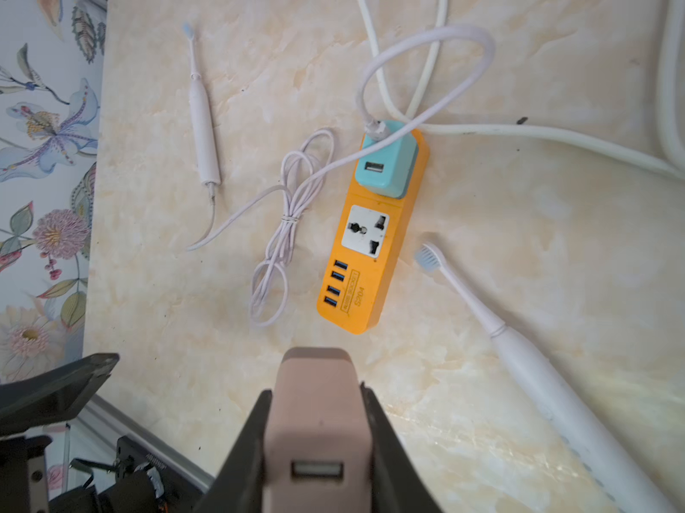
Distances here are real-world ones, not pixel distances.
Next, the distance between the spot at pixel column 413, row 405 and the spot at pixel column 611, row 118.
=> Roughly 23.2 cm.
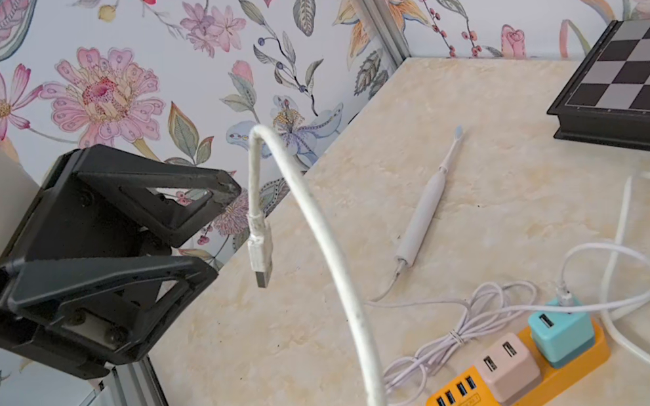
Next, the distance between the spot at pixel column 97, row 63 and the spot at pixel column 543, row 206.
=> Roughly 64.6 cm.
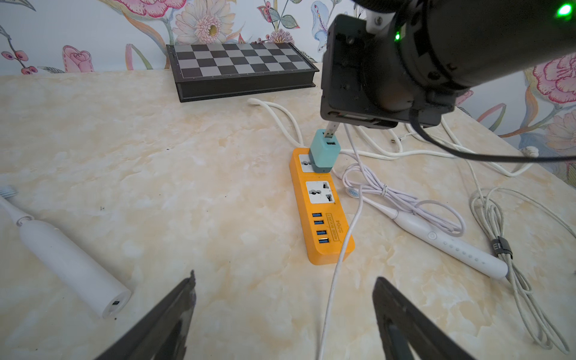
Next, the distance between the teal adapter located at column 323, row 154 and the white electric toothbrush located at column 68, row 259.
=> Roughly 28.2 cm.
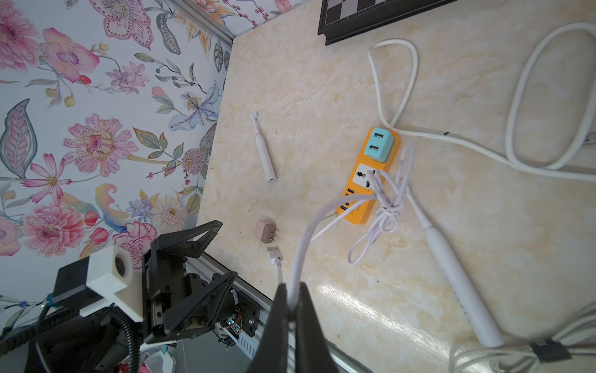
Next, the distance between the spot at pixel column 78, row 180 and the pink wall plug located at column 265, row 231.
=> Roughly 50.5 cm.
